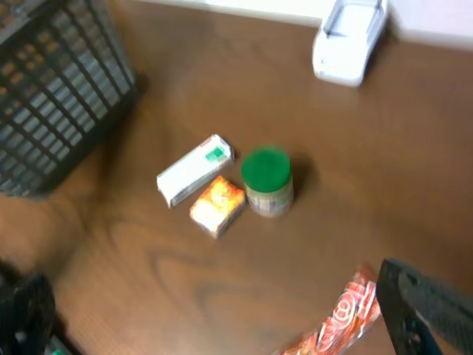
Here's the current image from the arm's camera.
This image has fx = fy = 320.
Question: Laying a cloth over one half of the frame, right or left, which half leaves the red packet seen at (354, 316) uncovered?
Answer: left

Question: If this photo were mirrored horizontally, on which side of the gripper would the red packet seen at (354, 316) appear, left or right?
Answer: left

